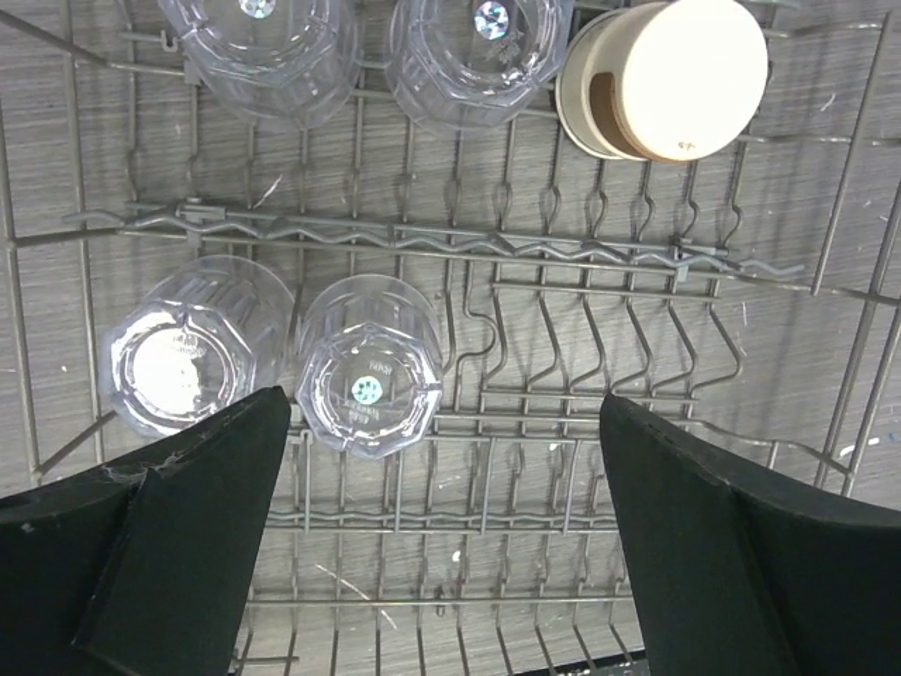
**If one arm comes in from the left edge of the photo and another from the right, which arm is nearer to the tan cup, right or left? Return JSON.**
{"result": "right"}

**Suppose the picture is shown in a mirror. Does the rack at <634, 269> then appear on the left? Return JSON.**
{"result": "yes"}

